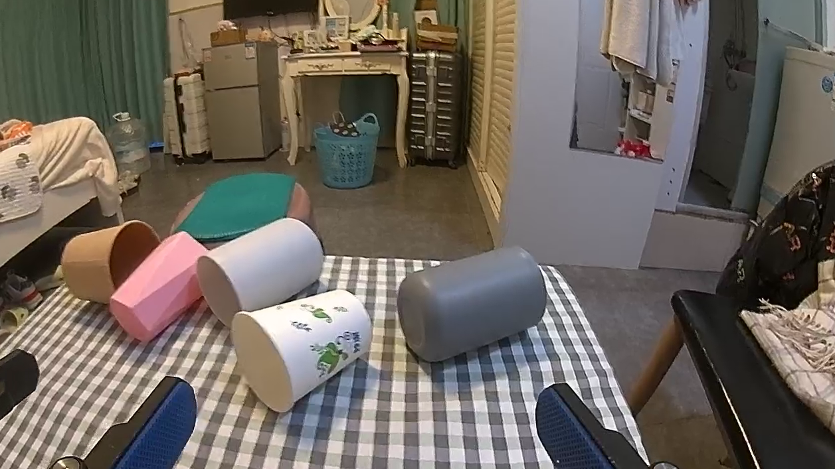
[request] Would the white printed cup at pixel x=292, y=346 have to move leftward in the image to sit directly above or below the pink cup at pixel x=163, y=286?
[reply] Yes.
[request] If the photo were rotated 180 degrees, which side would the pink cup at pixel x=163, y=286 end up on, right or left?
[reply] Right.
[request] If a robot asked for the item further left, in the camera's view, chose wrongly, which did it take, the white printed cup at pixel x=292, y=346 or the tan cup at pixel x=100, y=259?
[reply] The white printed cup.
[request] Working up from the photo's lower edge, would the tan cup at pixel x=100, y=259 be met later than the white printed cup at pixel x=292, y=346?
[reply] Yes.
